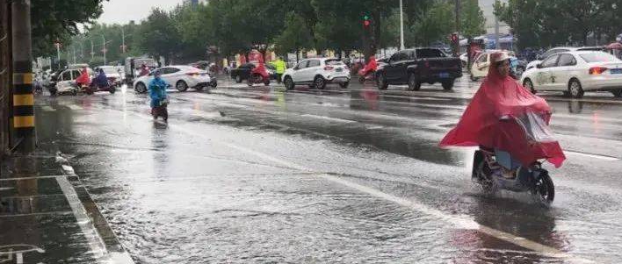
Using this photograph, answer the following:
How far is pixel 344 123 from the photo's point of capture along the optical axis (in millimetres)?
19821

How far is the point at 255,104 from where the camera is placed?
29.3m

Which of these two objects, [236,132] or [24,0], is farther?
[236,132]

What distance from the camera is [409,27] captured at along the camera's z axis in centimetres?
7019

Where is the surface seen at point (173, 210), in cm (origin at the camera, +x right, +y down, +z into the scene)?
(-135, 77, 900)

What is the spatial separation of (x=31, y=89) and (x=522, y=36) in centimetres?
5872

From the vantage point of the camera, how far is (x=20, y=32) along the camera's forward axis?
15607 millimetres

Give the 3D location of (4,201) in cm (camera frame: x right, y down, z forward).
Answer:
(-320, 72, 968)

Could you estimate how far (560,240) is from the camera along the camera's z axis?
6.86 meters

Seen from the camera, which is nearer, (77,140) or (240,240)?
(240,240)

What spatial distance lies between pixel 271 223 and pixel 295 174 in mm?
3534

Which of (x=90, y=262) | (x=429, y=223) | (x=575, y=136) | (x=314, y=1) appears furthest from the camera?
(x=314, y=1)

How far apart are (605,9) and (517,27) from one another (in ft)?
23.7

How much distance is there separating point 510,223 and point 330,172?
4.23m

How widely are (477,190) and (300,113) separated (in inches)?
559

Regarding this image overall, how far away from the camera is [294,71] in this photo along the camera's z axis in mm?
44562

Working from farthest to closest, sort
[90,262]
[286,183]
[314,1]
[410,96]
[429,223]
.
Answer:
[314,1]
[410,96]
[286,183]
[429,223]
[90,262]

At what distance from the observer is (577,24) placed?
64432mm

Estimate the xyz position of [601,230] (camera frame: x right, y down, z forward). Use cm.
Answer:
(236, 80, 720)

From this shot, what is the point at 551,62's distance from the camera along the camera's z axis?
89.7 feet

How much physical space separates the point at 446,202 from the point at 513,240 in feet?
6.52

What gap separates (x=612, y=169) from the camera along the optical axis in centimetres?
1083

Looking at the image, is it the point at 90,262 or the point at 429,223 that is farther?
the point at 429,223
